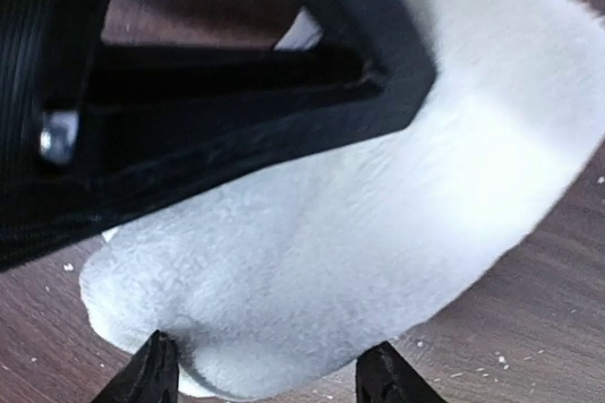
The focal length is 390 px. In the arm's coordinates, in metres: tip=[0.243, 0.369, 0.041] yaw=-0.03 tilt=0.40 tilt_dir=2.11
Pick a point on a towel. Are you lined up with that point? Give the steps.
Towel: at (306, 262)
Going straight down, the gripper lands at: (264, 352)
Offset right in the picture ~ 0.011 m
Offset up in the picture ~ 0.028 m
Picture right, in the arm's axes = (cos(yaw), sin(yaw)) = (cos(-0.03), sin(-0.03)) = (1.000, -0.030)
Picture up, in the arm's axes = (-sin(yaw), cos(yaw)) = (0.030, 1.000)
Move = offset right * picture right + offset up * picture up = 0.011 * (1.000, -0.030) + 0.028 * (0.030, 1.000) = (0.012, 0.028) m
New position = tip + move = (0.243, 0.369) + (0.012, 0.028) = (0.255, 0.397) m
Distance to move = sqrt(0.012**2 + 0.028**2) = 0.030 m
Lined up (within 0.02 m)? 0.030 >= 0.02, so no
